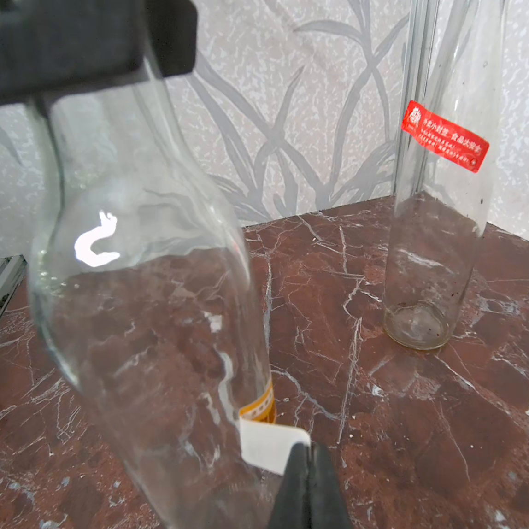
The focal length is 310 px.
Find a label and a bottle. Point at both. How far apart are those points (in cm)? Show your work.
Label: pixel (444, 139), depth ≈ 21.6 cm
Bottle: pixel (444, 169), depth ≈ 22.4 cm
Difference in the image plane ≈ 1.8 cm
Depth difference = 22.4 − 21.6 = 0.8 cm
Total distance = √(difference in the image plane² + depth difference²) = √(1.8² + 0.8²) = 2.0 cm
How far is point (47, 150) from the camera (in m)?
0.07
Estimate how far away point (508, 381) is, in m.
0.28
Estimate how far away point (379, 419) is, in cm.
25.1
